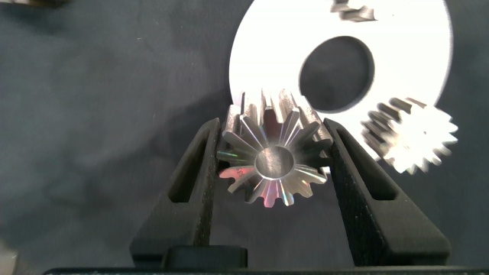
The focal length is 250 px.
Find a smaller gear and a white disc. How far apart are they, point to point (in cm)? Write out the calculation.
Smaller gear: at (409, 129), depth ≈ 13.8 cm
White disc: at (287, 26), depth ≈ 14.4 cm
Gap in the image plane ≈ 9.1 cm
Depth gap = 14.4 - 13.8 = 0.6 cm
Distance = sqrt(gap in the image plane^2 + depth gap^2) = sqrt(9.1^2 + 0.6^2) = 9.1 cm
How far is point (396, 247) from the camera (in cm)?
6.2
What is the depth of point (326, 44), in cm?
15.1
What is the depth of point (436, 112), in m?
0.135
